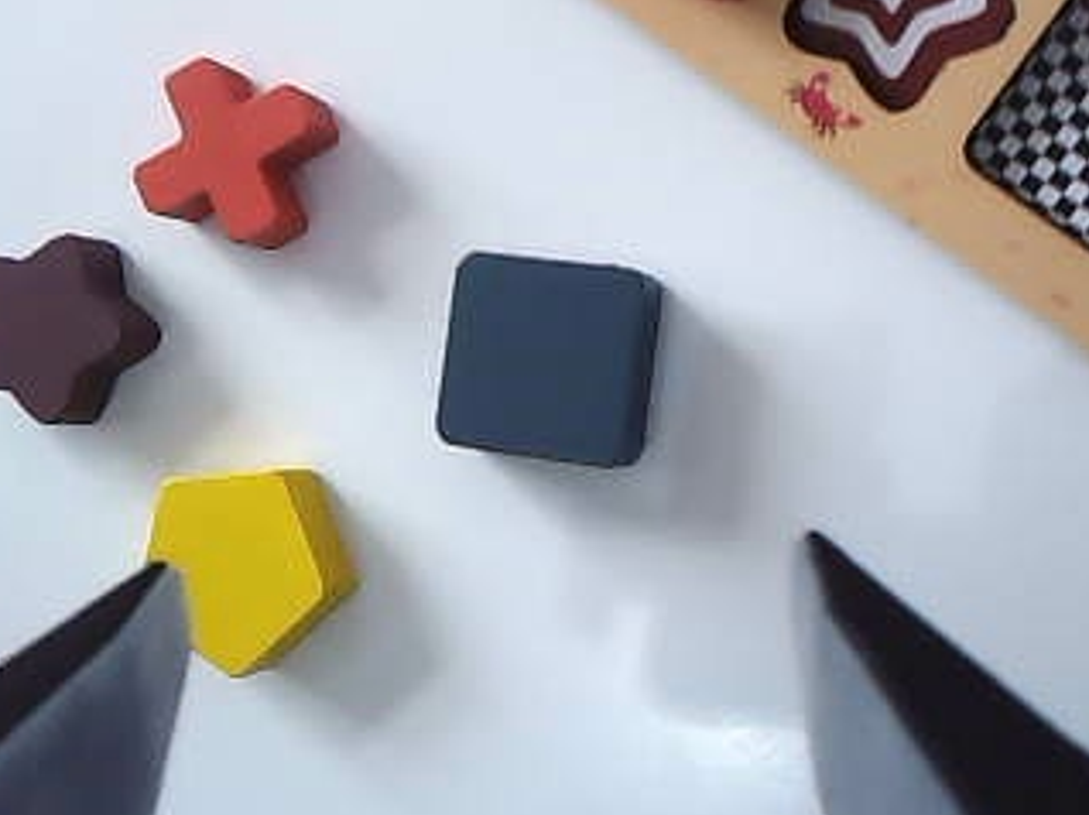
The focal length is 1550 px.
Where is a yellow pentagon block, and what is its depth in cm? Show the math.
Position in the image: (255, 566)
Opposite edges: (216, 474), (301, 643)
Apparent size = √((301 - 216)² + (643 - 474)²) = 189 px
Physical size ≈ 3.3 cm
Depth = focal length · physical size / apparent size = 1550 · 3.3 / 189 = 27.1 cm
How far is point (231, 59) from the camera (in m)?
0.289
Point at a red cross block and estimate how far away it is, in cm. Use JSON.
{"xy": [241, 155], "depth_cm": 27.3}
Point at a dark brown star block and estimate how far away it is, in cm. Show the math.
Position in the image: (53, 327)
Opposite edges: (50, 424), (71, 233)
Apparent size = √((71 - 50)² + (424 - 233)²) = 192 px
Physical size ≈ 3.4 cm
Depth = focal length · physical size / apparent size = 1550 · 3.4 / 192 = 27.4 cm
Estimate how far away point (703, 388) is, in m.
0.260
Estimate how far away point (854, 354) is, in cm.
25.2
